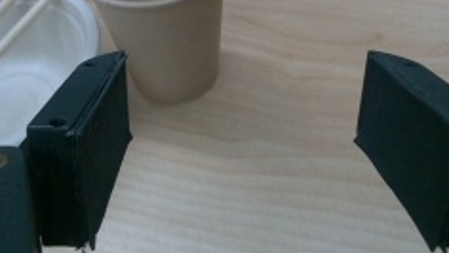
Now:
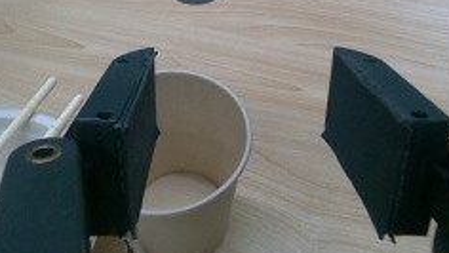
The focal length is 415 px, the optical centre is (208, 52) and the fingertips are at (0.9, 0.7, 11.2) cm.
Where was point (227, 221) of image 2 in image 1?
[217, 67]
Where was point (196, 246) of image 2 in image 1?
[188, 83]
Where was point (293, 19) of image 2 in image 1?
out of view
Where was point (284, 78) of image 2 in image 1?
out of view
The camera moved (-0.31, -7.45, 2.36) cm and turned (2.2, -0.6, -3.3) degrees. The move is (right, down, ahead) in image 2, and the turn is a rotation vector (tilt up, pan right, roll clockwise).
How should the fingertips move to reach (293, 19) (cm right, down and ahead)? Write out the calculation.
Same point in image 1: out of view, so can't triangulate
Depth by eye ≈ 35.9 cm
Right of the camera = (x - centre x) * depth / focal length = (293 - 208) * 35.9 / 415 = 7.4 cm
Down from the camera = (y - centre y) * depth / focal length = (19 - 52) * 35.9 / 415 = -2.9 cm
From the fingertips = (right, down, depth) - fingertips = (7.4, -2.9, 35.9) - (0.9, 0.7, 11.2) = (6.5, -3.6, 24.7) cm
If I closed now, would that point be between the fingertips? no
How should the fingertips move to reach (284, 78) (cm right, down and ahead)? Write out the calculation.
Same point in image 1: out of view, so can't triangulate
Depth by eye ≈ 31.0 cm
Right of the camera = (x - centre x) * depth / focal length = (284 - 208) * 31.0 / 415 = 5.7 cm
Down from the camera = (y - centre y) * depth / focal length = (78 - 52) * 31.0 / 415 = 1.9 cm
From the fingertips = (right, down, depth) - fingertips = (5.7, 1.9, 31.0) - (0.9, 0.7, 11.2) = (4.8, 1.2, 19.8) cm
If I closed now, would that point be between the fingertips? no
